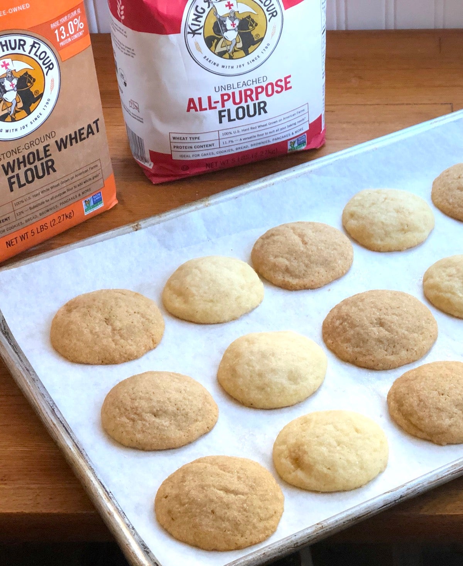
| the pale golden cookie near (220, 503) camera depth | 21.7 inches |
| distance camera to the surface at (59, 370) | 25.1 inches |
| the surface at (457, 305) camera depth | 26.0 inches |
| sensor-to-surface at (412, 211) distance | 28.3 inches |
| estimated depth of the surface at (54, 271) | 27.2 inches |
